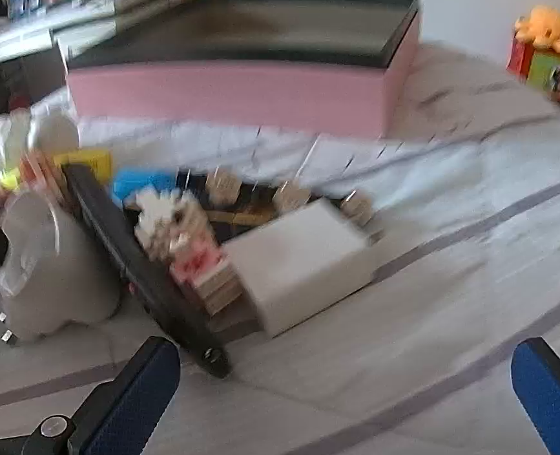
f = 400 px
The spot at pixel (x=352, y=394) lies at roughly 12.3 centimeters from the camera.
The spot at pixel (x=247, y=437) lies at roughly 11.6 centimeters from the camera.
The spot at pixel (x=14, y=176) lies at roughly 23.9 centimeters from the camera.
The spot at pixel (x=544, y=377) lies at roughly 7.7 centimeters from the camera.
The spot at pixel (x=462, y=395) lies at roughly 11.6 centimeters from the camera.
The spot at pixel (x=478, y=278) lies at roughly 15.2 centimeters from the camera.
